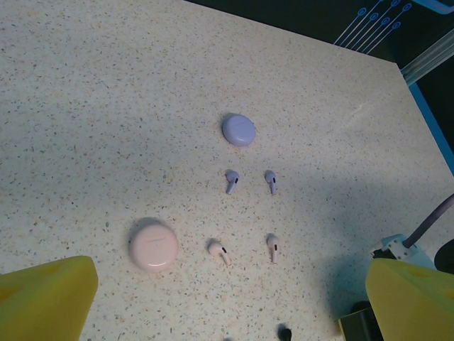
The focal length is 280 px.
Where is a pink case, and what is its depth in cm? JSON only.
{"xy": [153, 244], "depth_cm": 28.1}
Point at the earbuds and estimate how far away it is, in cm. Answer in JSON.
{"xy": [232, 179], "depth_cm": 36.6}
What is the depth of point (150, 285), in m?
0.282
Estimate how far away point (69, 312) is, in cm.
7.7
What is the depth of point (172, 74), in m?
0.411
